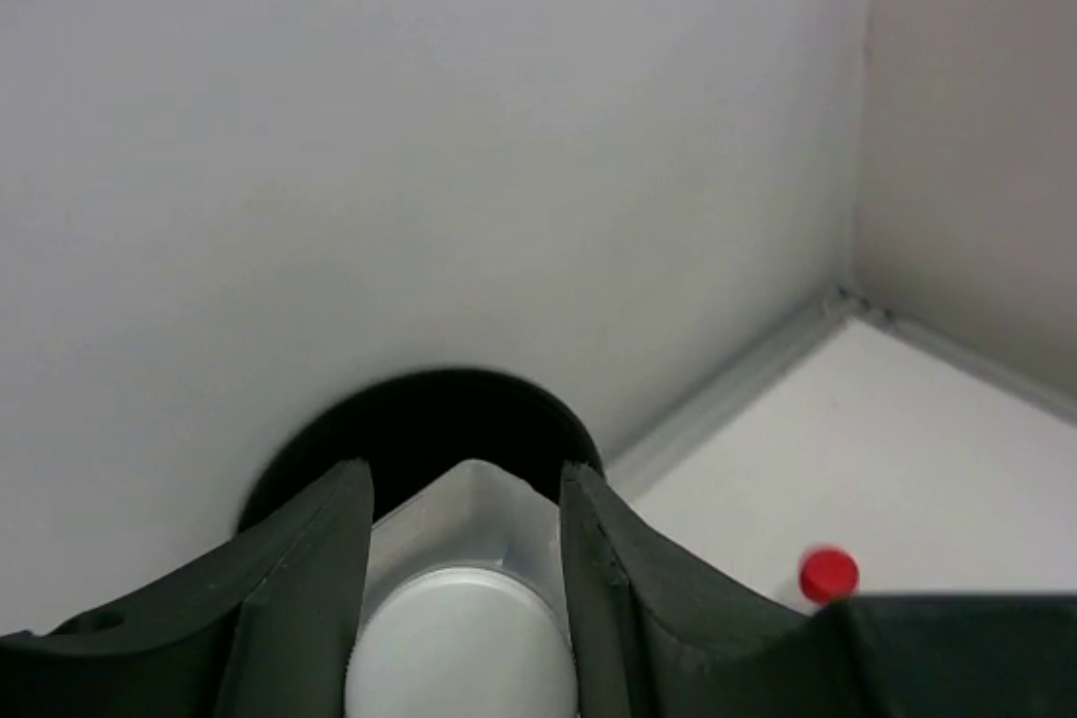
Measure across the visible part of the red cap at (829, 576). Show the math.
Actual size: about 3.1 cm
Edge pixels: (800, 576), (858, 576)
Apparent size = 858 - 800 = 58 px
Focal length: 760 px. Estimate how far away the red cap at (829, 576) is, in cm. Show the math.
Depth = focal length * actual size / apparent size = 760 * 3.1 / 58 = 40.6 cm
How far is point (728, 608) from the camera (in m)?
0.076
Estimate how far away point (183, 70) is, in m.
0.409
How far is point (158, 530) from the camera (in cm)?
54.0
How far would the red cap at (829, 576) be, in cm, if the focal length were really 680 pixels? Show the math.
Depth = focal length * actual size / apparent size = 680 * 3.1 / 58 = 36.3 cm
